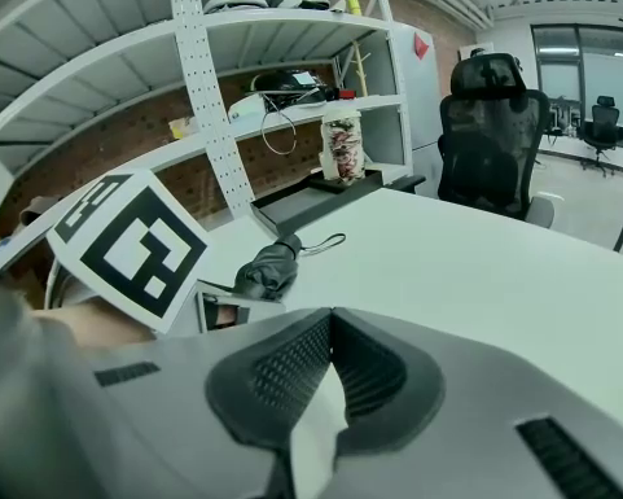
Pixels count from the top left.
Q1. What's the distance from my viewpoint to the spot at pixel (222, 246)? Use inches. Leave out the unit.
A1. 16.9

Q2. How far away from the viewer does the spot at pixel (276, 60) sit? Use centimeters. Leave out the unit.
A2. 90.8

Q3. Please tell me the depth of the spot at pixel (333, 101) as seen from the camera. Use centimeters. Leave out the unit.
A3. 67.5

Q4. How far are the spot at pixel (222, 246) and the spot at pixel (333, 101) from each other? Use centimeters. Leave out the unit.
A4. 71.6

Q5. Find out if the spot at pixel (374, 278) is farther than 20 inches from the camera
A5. no

